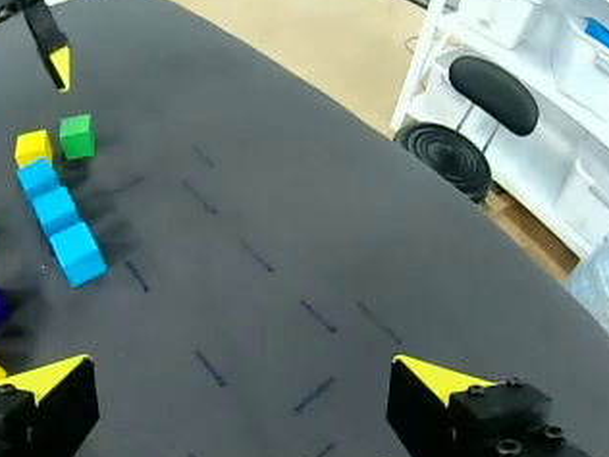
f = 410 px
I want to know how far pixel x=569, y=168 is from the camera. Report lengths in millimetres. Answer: 1527 millimetres or so.
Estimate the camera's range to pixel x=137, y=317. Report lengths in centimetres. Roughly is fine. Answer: 26 centimetres or so.
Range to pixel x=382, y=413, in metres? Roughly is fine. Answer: Roughly 0.25 metres from the viewpoint.
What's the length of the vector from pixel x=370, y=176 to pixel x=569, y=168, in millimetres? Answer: Looks like 1610 millimetres.
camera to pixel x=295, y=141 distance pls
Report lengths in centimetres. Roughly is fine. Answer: The camera is 41 centimetres from pixel x=295, y=141.
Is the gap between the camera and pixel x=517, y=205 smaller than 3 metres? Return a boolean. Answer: true
